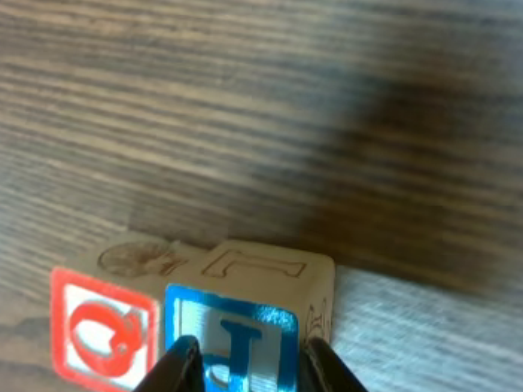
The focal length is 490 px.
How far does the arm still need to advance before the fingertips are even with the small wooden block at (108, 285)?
1.6 cm
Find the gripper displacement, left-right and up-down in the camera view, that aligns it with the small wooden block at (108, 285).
left 3.1 cm; up 0.7 cm
